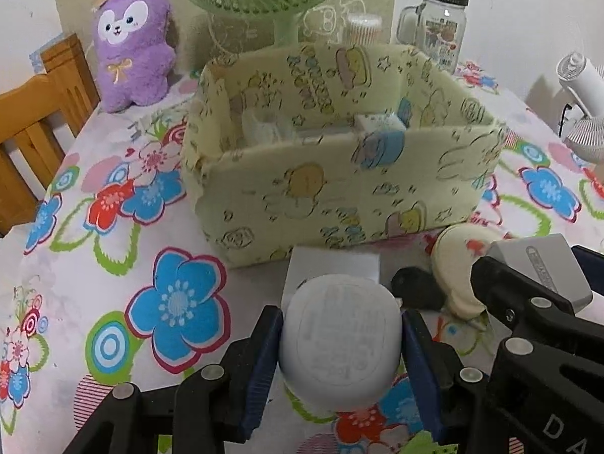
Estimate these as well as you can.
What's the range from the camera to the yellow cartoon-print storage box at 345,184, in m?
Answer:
0.165
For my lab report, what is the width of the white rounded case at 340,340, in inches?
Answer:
1.7
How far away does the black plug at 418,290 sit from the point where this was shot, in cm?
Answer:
20.4
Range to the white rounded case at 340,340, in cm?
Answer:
10.3
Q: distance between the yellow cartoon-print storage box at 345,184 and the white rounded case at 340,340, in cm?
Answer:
8.9
